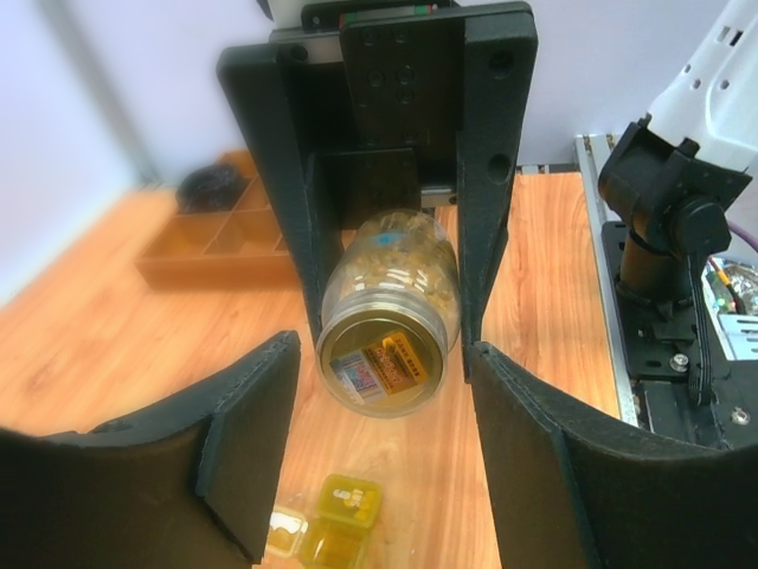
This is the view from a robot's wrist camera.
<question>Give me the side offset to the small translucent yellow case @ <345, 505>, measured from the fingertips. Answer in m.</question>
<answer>left 0.026 m</answer>
